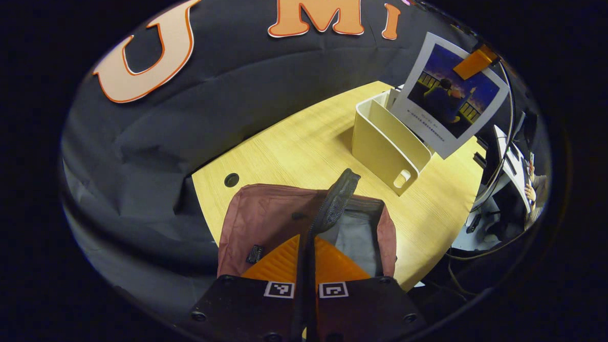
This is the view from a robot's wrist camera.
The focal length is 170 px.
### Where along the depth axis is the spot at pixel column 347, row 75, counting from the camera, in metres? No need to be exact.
about 0.60 m

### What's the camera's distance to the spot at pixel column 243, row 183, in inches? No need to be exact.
about 20 in

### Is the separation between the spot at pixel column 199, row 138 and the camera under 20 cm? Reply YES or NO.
NO

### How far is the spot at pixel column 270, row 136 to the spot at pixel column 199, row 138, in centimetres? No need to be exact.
about 27 cm

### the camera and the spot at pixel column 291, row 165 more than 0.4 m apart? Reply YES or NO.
YES

